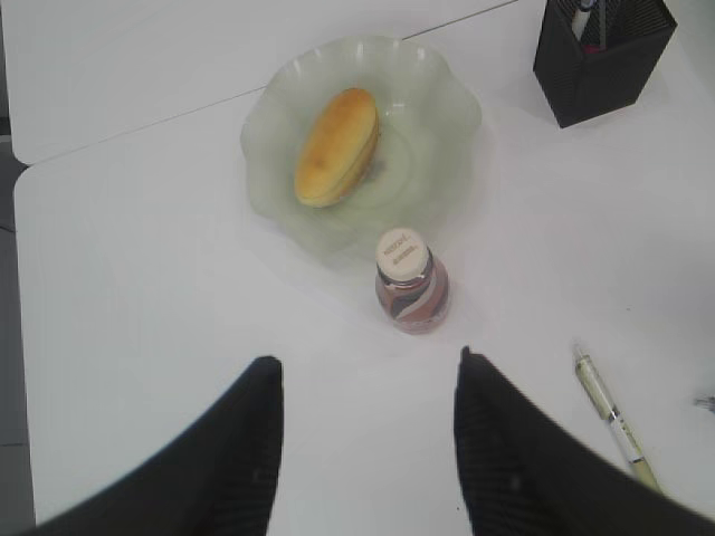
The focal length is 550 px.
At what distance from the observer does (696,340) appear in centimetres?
44.6

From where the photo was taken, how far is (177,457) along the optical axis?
0.260 ft

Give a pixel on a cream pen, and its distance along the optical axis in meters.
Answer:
[609, 415], 0.435 meters

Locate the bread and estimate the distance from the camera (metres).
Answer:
[335, 146], 0.481 metres

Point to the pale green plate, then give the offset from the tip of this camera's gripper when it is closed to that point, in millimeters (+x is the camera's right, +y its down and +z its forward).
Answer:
[447,113], offset (79, -157, 384)

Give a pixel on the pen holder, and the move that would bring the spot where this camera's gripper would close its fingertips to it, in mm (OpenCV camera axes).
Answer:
(598, 67), offset (187, -175, 316)

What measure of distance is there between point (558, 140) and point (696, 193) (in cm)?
12.4

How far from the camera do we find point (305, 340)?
502 mm

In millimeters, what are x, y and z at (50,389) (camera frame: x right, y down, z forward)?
(-295, 134, 532)

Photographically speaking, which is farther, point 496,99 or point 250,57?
point 250,57

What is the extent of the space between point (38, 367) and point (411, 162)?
415 mm

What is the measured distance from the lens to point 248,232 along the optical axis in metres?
0.543

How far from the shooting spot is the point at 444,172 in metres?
0.503

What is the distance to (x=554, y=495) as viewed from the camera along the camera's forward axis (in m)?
0.070

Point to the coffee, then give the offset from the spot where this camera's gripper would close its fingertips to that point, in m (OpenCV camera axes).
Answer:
[411,289], offset (0.033, -0.005, 0.244)

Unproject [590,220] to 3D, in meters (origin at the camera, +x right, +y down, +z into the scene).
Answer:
(0.205, -0.026, 0.489)

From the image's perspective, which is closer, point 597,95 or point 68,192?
point 597,95

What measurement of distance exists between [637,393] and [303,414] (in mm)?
275

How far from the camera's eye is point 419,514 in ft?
1.459

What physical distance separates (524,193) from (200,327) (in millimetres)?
328

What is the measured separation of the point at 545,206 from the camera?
50.0cm
